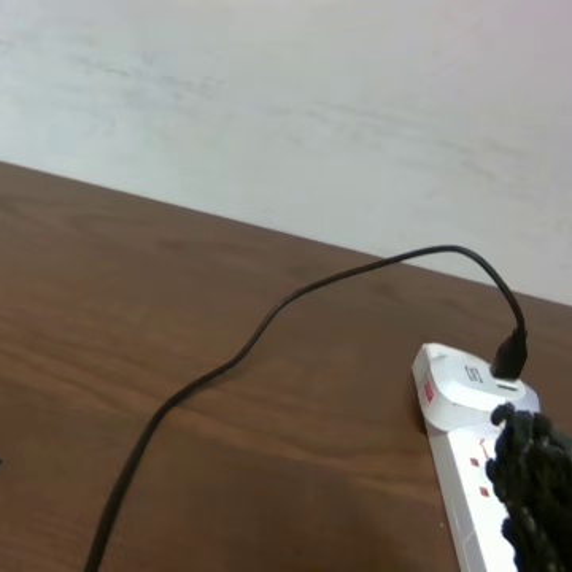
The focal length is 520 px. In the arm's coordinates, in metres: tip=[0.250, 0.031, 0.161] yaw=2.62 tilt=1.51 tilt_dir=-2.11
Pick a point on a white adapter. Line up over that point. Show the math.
White adapter: at (459, 391)
Spot straight below the gripper: below the picture
Error right in the picture ≈ 0.171 m
Error up in the picture ≈ 0.190 m
Picture right, in the arm's axes = (cos(yaw), sin(yaw)) = (cos(2.62), sin(2.62)) = (-0.867, 0.498)
Picture up, in the arm's axes = (-sin(yaw), cos(yaw)) = (-0.498, -0.867)
Move = error right × picture right + error up × picture up = 0.171 × (-0.867, 0.498) + 0.190 × (-0.498, -0.867) = (-0.243, -0.080) m
New position = tip + move = (0.250, 0.031) + (-0.243, -0.080) = (0.007, -0.049) m
Distance to move = √((-0.243)² + (-0.080)²) = 0.256 m
Lined up before the move (within 0.02 m)? 0.256 ≥ 0.02, so no
